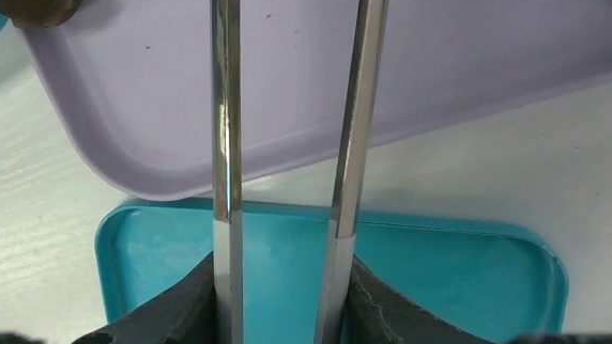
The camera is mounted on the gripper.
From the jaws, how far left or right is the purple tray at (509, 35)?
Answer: It's 2.8 inches right.
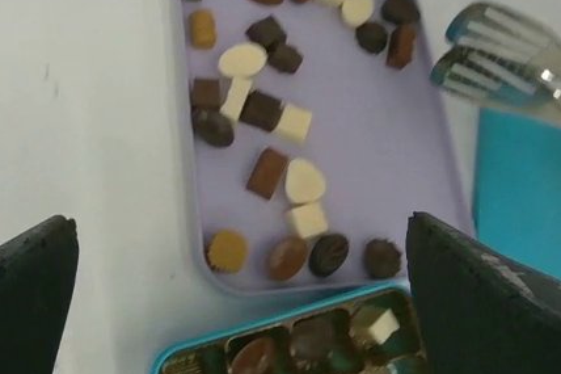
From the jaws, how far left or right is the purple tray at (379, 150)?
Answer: It's 4.4 inches right.
